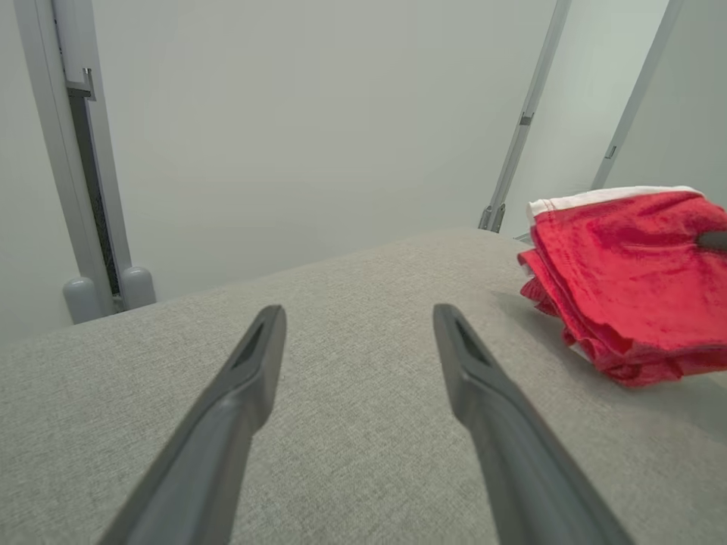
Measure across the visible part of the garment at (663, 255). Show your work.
Real size ≈ 14.8 cm
Edges: (652, 186), (683, 376)
Apparent size = sqrt((683 - 652)^2 + (376 - 186)^2) = 193 px
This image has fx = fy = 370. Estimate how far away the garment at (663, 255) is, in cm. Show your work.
Distance from the camera = focal length * real size / apparent size = 370 * 14.8 / 193 = 28.4 cm
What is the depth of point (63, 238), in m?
0.47
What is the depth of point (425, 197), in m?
0.91
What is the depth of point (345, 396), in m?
0.22
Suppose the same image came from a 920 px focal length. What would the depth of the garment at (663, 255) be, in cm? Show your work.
Distance from the camera = focal length * real size / apparent size = 920 * 14.8 / 193 = 70.5 cm
